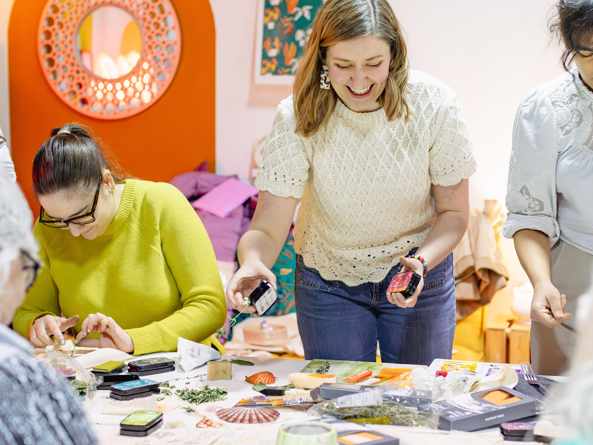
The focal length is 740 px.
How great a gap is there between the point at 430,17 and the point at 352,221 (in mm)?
2175

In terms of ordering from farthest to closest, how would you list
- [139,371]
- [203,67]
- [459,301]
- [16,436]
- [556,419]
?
[203,67]
[459,301]
[139,371]
[556,419]
[16,436]

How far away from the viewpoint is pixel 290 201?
2082 mm

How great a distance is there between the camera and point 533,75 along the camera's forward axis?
373 centimetres

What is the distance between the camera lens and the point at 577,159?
1.85m

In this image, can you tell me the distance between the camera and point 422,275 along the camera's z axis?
1.83 m

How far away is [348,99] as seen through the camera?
1.97 meters

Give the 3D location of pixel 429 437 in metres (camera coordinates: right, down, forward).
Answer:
(0.24, 0.39, 1.35)

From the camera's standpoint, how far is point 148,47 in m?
4.19

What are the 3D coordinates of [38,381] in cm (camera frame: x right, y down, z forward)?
(-30, 18, 87)

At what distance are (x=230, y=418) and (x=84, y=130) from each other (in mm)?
1058

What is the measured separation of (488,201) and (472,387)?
7.29 feet

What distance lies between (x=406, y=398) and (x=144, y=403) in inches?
21.7

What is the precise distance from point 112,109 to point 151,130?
0.27m

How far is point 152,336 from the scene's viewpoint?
197cm

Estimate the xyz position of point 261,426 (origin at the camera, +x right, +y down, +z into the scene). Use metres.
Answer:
(-0.07, 0.40, 1.45)

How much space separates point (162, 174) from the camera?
4312mm

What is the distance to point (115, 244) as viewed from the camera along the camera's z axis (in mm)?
2190

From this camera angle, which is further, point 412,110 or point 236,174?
point 236,174

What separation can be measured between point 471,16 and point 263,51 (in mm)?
1124

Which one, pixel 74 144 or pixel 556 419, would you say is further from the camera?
pixel 74 144

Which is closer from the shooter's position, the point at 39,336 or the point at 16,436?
the point at 16,436

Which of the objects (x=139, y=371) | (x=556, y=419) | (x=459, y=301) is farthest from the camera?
(x=459, y=301)
